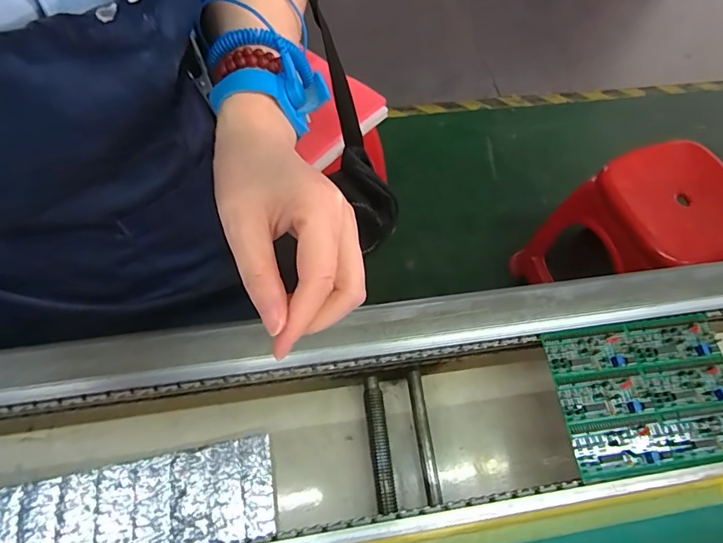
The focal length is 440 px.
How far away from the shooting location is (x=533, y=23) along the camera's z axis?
1.966m

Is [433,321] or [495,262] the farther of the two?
[495,262]

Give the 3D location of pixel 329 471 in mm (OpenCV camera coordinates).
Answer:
(-31, 201, 453)

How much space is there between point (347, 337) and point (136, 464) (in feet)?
0.837

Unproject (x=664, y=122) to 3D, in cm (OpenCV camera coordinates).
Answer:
(130.8, -64.3, 179.2)

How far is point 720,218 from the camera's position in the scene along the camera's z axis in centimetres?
79.4

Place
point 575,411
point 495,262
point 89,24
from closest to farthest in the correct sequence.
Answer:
point 89,24, point 575,411, point 495,262

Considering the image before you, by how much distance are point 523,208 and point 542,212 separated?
0.058m

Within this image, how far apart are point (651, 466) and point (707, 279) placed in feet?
0.613

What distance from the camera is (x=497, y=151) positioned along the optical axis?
1473 mm

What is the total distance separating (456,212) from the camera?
1396 millimetres

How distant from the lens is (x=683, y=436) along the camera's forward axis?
35.0cm

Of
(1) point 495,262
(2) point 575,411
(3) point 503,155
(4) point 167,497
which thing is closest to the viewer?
(2) point 575,411

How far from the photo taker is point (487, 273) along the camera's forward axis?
129.7 cm

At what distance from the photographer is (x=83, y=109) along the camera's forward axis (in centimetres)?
22.7

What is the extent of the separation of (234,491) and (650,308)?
0.437 m

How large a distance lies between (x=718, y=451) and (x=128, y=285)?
0.547m

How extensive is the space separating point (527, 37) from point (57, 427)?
2.153m

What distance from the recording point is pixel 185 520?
432 mm

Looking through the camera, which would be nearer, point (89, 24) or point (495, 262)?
point (89, 24)

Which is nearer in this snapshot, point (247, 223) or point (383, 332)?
point (247, 223)

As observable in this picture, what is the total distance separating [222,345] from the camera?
0.400 m

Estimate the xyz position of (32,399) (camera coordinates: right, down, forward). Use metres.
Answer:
(-0.268, 0.105, 0.393)
